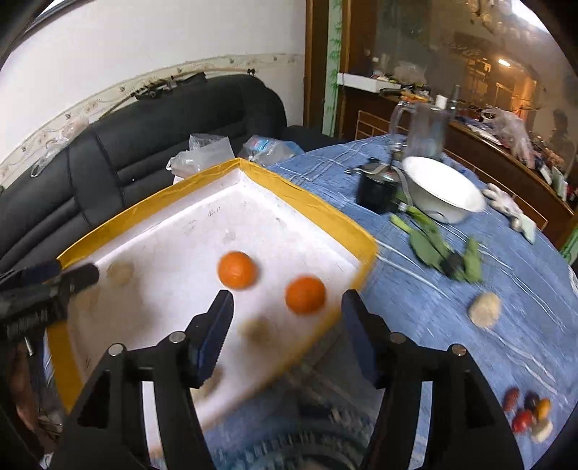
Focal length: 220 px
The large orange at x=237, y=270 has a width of four centimetres.
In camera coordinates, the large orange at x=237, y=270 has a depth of nineteen centimetres.
